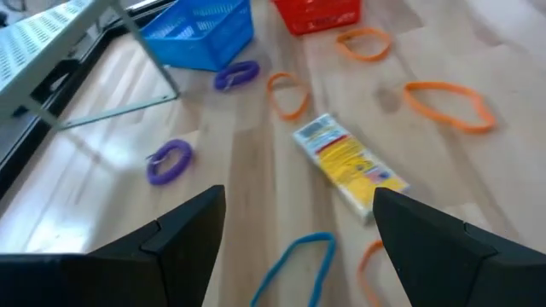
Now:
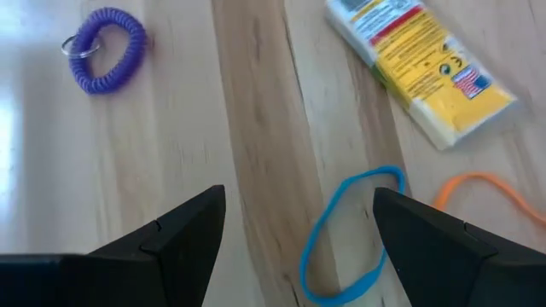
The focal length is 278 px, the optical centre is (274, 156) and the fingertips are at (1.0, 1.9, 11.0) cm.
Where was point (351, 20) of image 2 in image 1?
[305, 142]
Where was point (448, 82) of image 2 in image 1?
[361, 175]
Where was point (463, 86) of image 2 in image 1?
[371, 177]
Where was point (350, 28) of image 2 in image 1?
[305, 146]
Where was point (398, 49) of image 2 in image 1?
[332, 156]
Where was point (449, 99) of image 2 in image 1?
[361, 185]
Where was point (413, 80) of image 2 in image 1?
[339, 174]
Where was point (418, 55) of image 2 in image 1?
[343, 159]
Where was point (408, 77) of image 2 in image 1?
[337, 172]
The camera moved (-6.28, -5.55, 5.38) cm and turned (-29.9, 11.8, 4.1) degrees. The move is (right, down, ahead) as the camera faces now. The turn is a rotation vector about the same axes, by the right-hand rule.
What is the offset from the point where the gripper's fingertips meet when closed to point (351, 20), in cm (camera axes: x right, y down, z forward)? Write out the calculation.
Match in image 1: (305, 142)
Lens distortion: small
With the camera's turn undone = (305, 142) rotated by (29.9, -11.8, -4.1) degrees = (239, -24)
Disparity in x = 239 - 351 = -112 px
Pixels from centre = 239 - 274 = -35 px
Depth = (focal length * move right - pixels from centre * move ahead) / disparity = (278 * (-6.28) - (-35) * 5.38) / (-112) = (-1745.84 - (-188.3)) / (-112) = -1557.54 / (-112) = 13.9 cm
Right of the camera = (x - centre x) * depth / focal length = (351 - 274) * 13.9 / 278 = 3.8 cm
Down from the camera = (y - centre y) * depth / focal length = (20 - 156) * 13.9 / 278 = -6.8 cm
From the fingertips = (right, down, depth) - fingertips = (3.8, -6.8, 13.9) - (1.0, 1.9, 11.0) = (2.8, -8.7, 2.9) cm
Is that point where the fingertips would close? no
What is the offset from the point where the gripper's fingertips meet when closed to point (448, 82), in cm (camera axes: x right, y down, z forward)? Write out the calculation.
Match in image 1: (361, 175)
Lens distortion: small
With the camera's turn undone = (361, 175) rotated by (29.9, -11.8, -4.1) degrees = (302, 18)
Disparity in x = 302 - 448 = -146 px
Pixels from centre = 302 - 274 = 28 px
Depth = (focal length * move right - pixels from centre * move ahead) / disparity = (278 * (-6.28) - 28 * 5.38) / (-146) = (-1745.84 - 150.64) / (-146) = -1896.48 / (-146) = 13.0 cm
Right of the camera = (x - centre x) * depth / focal length = (448 - 274) * 13.0 / 278 = 8.1 cm
Down from the camera = (y - centre y) * depth / focal length = (82 - 156) * 13.0 / 278 = -3.5 cm
From the fingertips = (right, down, depth) - fingertips = (8.1, -3.5, 13.0) - (1.0, 1.9, 11.0) = (7.1, -5.4, 2.0) cm
Is that point where the fingertips would close? no
